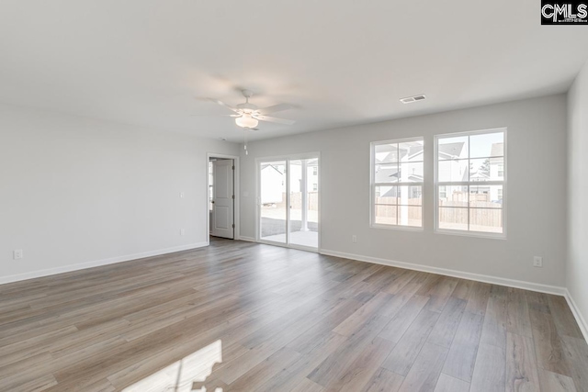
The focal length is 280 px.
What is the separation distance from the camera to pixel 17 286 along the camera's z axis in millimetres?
3838

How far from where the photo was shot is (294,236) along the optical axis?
21.1ft

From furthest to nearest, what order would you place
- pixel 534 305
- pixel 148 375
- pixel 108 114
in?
pixel 108 114 > pixel 534 305 > pixel 148 375

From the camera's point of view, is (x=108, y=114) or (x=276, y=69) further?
(x=108, y=114)

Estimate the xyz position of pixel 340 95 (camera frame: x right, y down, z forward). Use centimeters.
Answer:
(61, -132, 363)

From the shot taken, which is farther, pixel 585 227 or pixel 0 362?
pixel 585 227

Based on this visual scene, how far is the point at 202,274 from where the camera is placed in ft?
14.4

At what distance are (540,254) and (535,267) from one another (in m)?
0.19

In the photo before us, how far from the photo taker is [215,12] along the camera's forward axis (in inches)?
76.5

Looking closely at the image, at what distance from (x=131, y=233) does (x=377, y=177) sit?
481cm

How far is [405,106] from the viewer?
405cm

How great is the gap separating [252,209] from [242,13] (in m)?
5.43

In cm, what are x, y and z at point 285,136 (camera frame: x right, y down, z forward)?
(-20, -137, 633)

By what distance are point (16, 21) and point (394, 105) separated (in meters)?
4.04

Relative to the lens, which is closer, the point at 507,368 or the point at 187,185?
the point at 507,368

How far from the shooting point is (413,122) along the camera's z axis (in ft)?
15.2

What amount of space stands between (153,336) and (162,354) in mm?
362

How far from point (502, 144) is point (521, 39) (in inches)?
82.9

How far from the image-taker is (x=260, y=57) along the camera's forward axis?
8.46ft

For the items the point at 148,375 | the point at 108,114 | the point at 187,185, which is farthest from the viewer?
the point at 187,185

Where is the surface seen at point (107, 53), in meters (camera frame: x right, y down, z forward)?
(-1.71, -1.31, 2.53)

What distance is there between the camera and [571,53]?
2506 mm

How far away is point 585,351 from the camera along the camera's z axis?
91.4 inches
